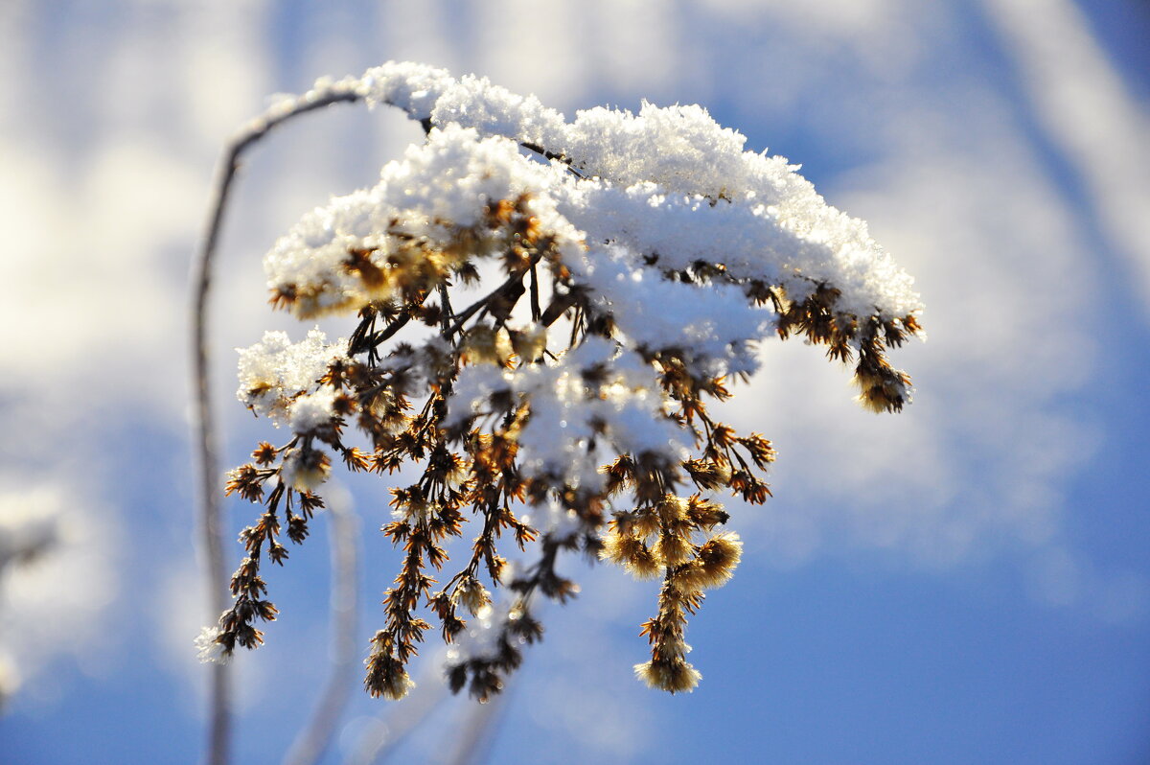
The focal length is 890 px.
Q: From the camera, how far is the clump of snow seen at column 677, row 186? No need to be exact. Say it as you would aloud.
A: one hundred twenty-seven millimetres
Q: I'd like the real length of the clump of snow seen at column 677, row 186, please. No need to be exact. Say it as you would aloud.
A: eighty millimetres
